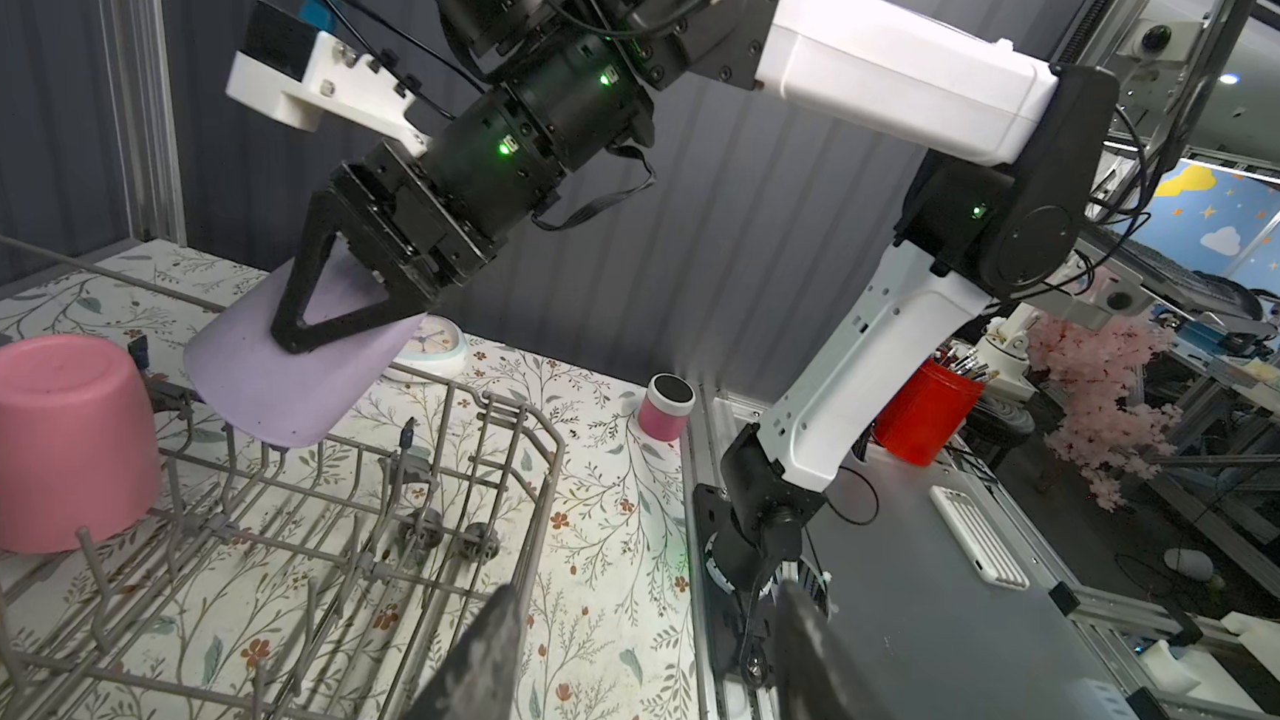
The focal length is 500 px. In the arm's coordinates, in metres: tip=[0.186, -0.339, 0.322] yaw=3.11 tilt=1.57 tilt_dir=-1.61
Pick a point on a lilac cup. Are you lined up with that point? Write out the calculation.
Lilac cup: pixel (295, 375)
Going straight down, the gripper lands: below the picture
Error right in the picture ≈ -0.150 m
Error up in the picture ≈ 0.148 m
Picture right, in the arm's axes = (cos(yaw), sin(yaw)) = (cos(3.11), sin(3.11)) = (-1.000, 0.032)
Picture up, in the arm's axes = (-sin(yaw), cos(yaw)) = (-0.032, -1.000)
Move = error right · picture right + error up · picture up = -0.150 · (-1.000, 0.032) + 0.148 · (-0.032, -1.000) = (0.145, -0.153) m
Goal = tip + move = (0.186, -0.339) + (0.145, -0.153) = (0.331, -0.492) m
Distance to move = √(0.145² + (-0.153)²) = 0.211 m
Lined up (within 0.02 m)? 0.211 ≥ 0.02, so no
